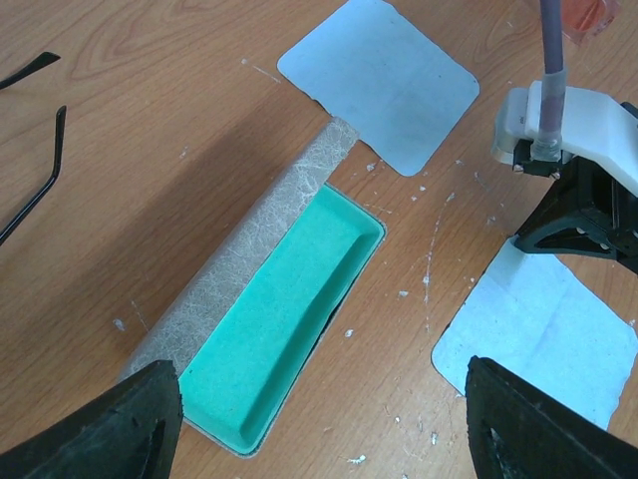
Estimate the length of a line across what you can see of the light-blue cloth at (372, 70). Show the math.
Actual span ≈ 14.1 cm
Edge pixels: (319, 25), (448, 134)
Apparent span = √((448 − 319)² + (134 − 25)²) = 169 px
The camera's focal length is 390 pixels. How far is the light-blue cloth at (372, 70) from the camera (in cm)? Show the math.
Distance = focal length × actual span / apparent span = 390 × 14.1 / 169 = 32.5 cm
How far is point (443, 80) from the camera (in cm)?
34.1
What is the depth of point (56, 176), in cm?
22.2
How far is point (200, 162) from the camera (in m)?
0.260
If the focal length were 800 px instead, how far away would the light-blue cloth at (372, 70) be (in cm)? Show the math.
Distance = focal length × actual span / apparent span = 800 × 14.1 / 169 = 66.7 cm
